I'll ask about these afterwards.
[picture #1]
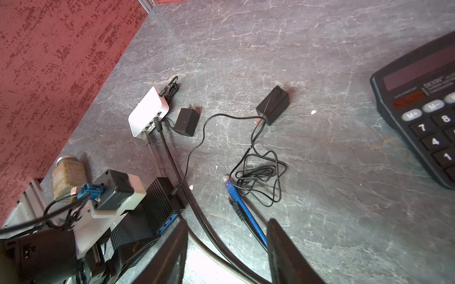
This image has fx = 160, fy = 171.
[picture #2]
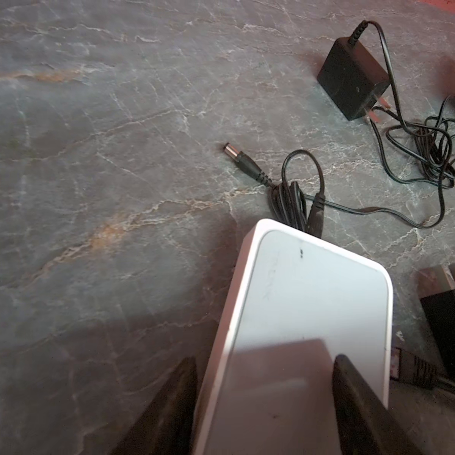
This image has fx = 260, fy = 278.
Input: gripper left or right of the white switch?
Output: Left
